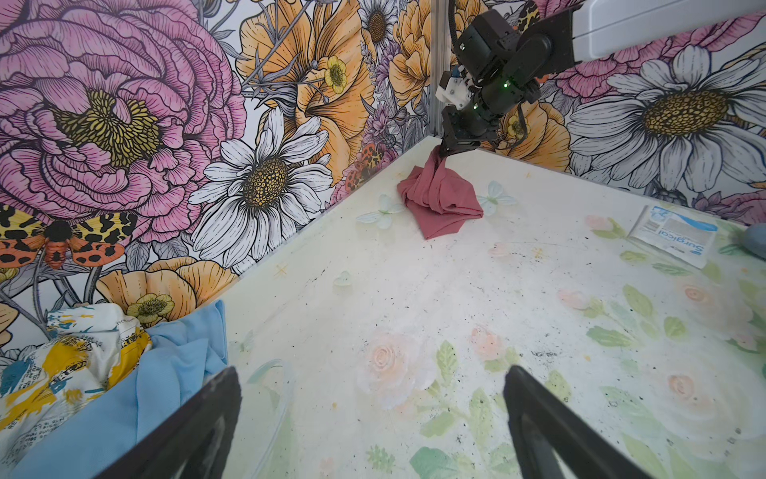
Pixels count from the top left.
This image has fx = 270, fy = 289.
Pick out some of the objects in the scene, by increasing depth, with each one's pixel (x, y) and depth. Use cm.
light blue cloth: [188, 350]; 40.4 cm
white blue plastic packet: [689, 240]; 45.4 cm

